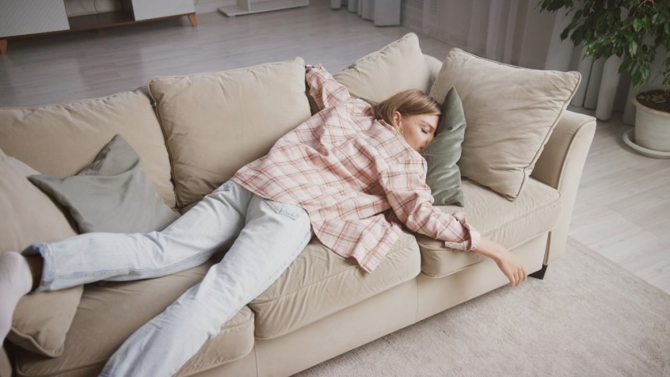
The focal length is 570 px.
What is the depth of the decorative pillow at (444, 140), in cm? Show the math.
Opposite edges: (451, 87), (448, 205)
Actual span ~ 38.0 cm
Apparent span = sqrt((451 - 448)**2 + (205 - 87)**2) = 118 px
Distance = focal length * actual span / apparent span = 570 * 38.0 / 118 = 183.6 cm
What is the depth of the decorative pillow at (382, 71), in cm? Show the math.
Opposite edges: (336, 80), (418, 37)
Actual span ~ 34.6 cm
Apparent span = sqrt((418 - 336)**2 + (80 - 37)**2) = 93 px
Distance = focal length * actual span / apparent span = 570 * 34.6 / 93 = 212.1 cm
